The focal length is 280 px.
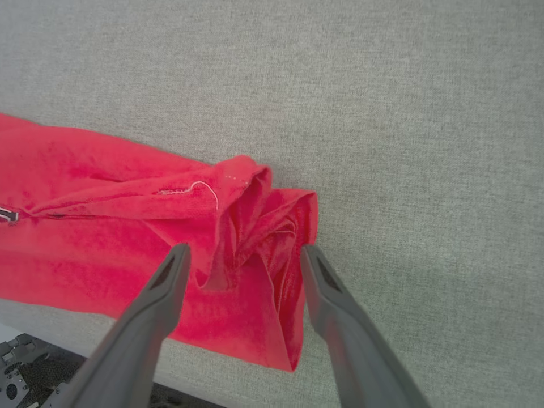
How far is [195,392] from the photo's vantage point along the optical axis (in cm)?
17.1

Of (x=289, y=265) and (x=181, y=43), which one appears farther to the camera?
(x=181, y=43)

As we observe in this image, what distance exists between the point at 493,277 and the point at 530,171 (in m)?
0.06

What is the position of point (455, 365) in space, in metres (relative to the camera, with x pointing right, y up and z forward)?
(0.093, -0.082, 0.149)

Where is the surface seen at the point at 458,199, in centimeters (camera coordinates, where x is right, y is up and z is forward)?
(9.9, 0.3, 15.8)

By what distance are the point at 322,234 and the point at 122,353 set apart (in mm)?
125

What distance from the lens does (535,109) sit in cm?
16.1

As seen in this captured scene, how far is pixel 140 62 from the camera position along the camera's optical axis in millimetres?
205

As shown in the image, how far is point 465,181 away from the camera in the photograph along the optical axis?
0.16 metres

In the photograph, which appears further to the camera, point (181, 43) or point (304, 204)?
point (181, 43)

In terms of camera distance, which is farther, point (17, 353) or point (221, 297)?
point (17, 353)

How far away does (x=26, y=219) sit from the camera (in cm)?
18.6

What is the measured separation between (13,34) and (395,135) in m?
0.36

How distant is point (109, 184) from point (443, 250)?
0.671 feet

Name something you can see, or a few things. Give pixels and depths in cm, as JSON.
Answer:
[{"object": "garment", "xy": [78, 226], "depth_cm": 18.0}]

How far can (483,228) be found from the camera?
15.4cm

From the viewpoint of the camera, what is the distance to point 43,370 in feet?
1.29

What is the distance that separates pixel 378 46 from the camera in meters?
0.18
